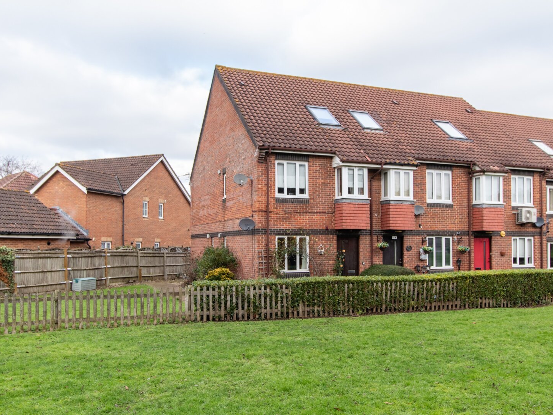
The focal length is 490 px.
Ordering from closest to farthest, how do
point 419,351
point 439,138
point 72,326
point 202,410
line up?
point 202,410
point 419,351
point 72,326
point 439,138

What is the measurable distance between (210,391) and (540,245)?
20.8 m

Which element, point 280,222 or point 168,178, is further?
point 168,178

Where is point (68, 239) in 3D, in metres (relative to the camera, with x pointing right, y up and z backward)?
(-10.32, -1.61, -24.49)

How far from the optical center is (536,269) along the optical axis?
17.5 metres

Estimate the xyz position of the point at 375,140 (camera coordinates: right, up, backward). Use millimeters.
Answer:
(4258, 2897, -20946)

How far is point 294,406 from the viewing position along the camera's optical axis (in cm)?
685

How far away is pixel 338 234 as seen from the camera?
765 inches

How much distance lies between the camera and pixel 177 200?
128 ft

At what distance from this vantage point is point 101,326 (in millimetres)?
12271

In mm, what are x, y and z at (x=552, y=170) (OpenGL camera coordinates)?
(13879, 1865, -24156)

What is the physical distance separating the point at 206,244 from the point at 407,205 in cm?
1019

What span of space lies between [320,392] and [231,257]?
1303cm

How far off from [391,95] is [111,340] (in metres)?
20.3

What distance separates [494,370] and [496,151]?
17.2 metres

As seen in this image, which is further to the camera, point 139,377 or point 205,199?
point 205,199

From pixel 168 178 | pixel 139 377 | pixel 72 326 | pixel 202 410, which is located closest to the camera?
pixel 202 410

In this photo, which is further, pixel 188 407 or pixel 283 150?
pixel 283 150

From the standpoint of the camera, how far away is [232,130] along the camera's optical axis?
70.4ft

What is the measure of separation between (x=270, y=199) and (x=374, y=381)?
1128 cm

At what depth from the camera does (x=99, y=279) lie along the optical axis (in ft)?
72.6

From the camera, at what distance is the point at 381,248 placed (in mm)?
19680

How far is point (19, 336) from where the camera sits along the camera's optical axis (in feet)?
36.9
